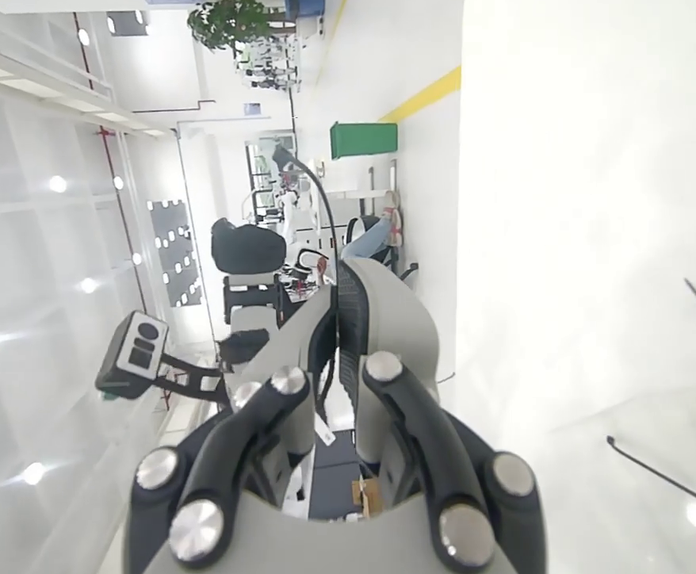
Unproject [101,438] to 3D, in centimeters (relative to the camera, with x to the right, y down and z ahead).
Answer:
(-362.2, 222.3, 507.7)

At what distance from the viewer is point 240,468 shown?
0.069m

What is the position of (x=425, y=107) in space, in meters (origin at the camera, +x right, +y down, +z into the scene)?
(0.444, -1.045, 2.048)

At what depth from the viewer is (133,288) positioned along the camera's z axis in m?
6.166

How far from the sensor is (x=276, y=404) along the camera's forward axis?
0.265 feet

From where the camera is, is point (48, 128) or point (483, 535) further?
point (48, 128)

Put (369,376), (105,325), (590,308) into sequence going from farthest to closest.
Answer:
(105,325) > (590,308) > (369,376)

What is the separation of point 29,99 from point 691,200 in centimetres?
675.2

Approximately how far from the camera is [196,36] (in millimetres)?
4635

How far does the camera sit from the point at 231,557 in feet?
0.185

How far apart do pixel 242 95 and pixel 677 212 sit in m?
7.251

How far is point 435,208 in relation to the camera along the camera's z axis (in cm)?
206.7

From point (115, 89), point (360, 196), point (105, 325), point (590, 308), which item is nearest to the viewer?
point (590, 308)

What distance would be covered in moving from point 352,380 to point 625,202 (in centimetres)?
22.7

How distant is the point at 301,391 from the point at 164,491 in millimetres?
33

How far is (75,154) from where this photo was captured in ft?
16.896

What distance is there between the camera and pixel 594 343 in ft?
0.857

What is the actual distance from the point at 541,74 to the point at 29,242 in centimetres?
584.0

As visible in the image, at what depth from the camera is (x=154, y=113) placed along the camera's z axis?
249.08 inches

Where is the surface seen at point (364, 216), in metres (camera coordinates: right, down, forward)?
(0.131, -0.611, 3.043)

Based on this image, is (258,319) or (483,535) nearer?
(483,535)

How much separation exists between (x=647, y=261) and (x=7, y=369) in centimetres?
556.4

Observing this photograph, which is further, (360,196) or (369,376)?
(360,196)
